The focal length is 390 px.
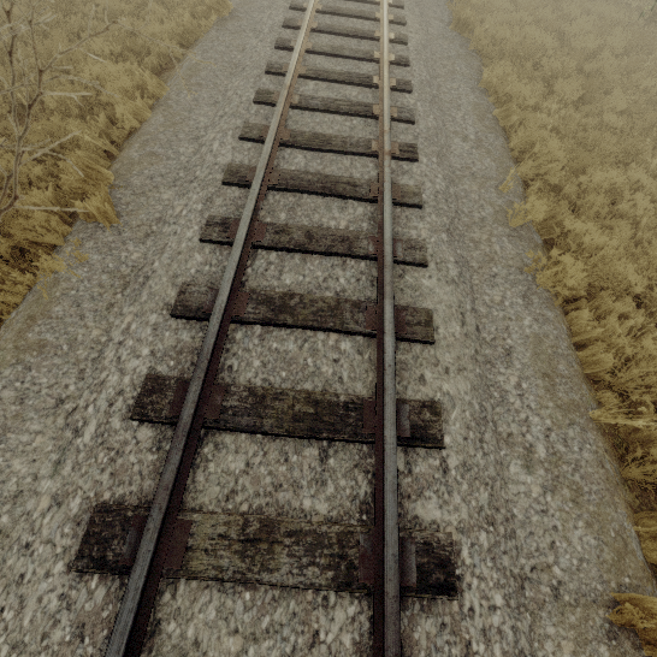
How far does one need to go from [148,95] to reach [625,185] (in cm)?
781

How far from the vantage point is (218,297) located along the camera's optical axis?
11.6ft

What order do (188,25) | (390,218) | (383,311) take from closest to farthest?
(383,311) → (390,218) → (188,25)

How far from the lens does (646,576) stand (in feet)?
9.91

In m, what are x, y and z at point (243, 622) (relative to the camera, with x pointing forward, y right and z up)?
(2.49, -0.52, -1.84)

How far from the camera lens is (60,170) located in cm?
522

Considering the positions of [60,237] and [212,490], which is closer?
[212,490]

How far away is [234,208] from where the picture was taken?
452 cm

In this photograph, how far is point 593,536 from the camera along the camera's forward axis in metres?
3.02

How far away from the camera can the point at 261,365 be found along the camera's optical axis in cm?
345

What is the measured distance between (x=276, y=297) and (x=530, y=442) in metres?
2.68

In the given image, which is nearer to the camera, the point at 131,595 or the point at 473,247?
the point at 131,595

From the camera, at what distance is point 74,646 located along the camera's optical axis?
239 centimetres

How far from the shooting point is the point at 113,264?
163 inches

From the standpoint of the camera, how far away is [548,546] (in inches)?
116

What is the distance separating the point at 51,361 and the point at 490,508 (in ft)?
12.8

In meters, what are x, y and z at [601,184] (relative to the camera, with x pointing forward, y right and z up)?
(5.70, 4.19, 2.21)

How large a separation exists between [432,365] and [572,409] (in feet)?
4.64

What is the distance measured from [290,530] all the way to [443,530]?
111 centimetres

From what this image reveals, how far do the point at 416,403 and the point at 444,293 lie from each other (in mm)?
1363

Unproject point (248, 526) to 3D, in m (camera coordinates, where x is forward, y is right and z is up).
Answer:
(2.72, -0.55, -1.36)

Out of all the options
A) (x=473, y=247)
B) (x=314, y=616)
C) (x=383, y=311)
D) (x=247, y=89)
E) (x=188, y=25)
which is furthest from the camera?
(x=188, y=25)

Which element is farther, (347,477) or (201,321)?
(201,321)
